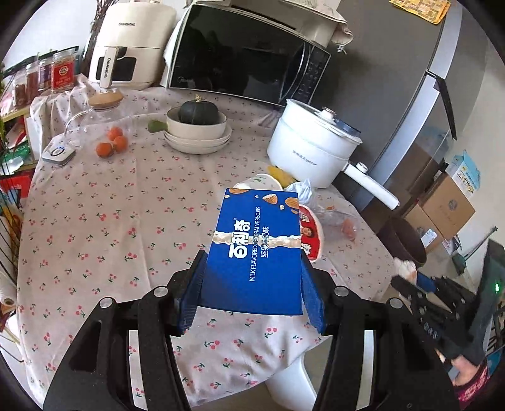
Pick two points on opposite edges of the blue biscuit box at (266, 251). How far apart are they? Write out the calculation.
Actual size: about 5.4 cm
Edge pixels: (210, 248), (301, 254)
Size in the image = sqrt((301 - 210)^2 + (254 - 248)^2) = 91 px
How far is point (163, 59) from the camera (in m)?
0.416
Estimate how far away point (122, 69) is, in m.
0.343
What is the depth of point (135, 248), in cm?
23.5
